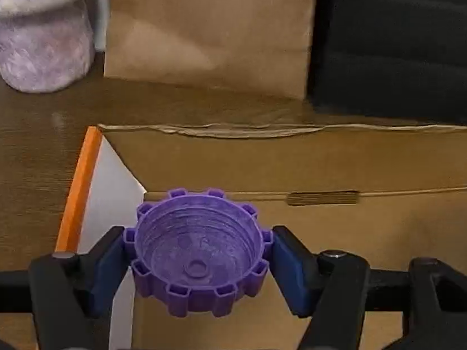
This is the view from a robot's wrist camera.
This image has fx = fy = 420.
width of the purple notched plastic cap?

46 mm

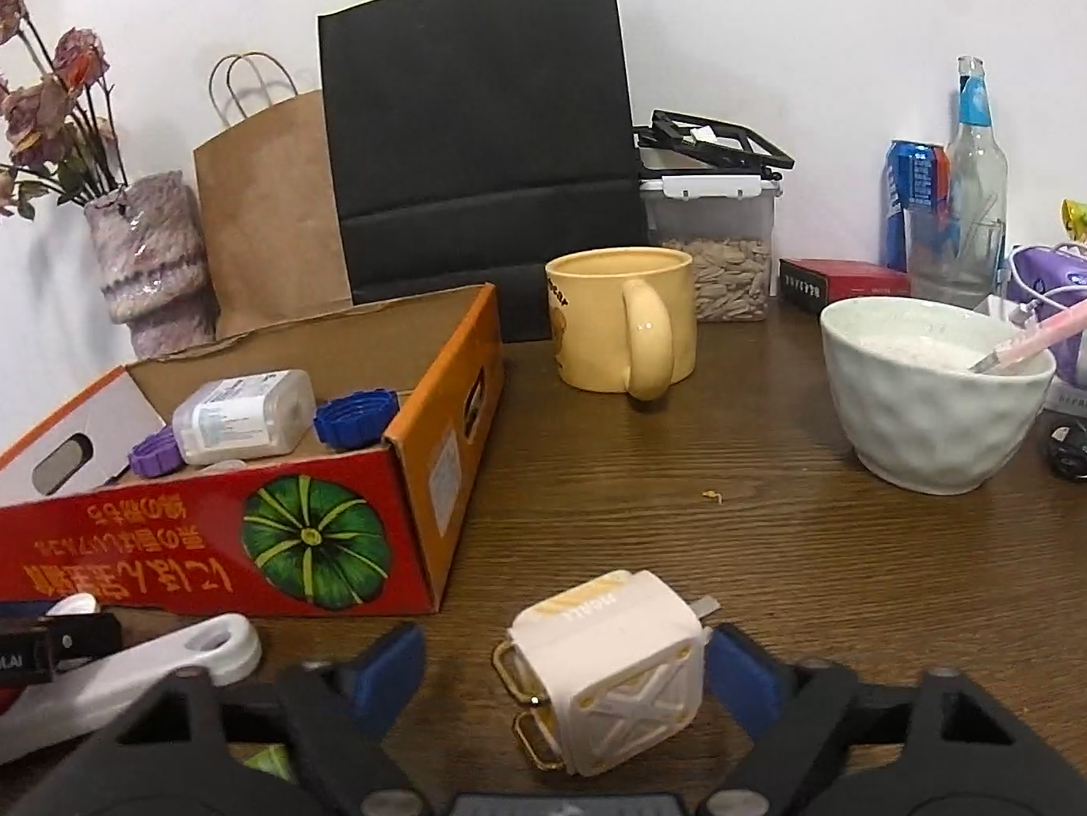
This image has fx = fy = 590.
width of the yellow mug?

90 mm

